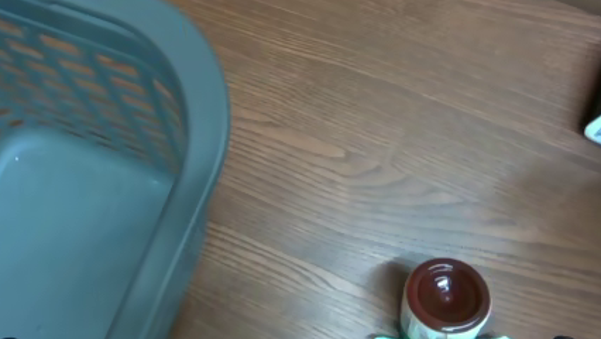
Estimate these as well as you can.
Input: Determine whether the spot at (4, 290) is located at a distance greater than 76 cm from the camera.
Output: No
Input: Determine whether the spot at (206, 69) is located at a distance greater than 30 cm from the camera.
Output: No
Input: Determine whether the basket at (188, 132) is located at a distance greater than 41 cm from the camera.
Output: No
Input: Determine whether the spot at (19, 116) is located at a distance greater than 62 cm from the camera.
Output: No
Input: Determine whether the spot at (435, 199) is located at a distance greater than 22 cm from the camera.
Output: Yes
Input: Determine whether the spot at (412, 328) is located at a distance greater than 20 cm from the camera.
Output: Yes
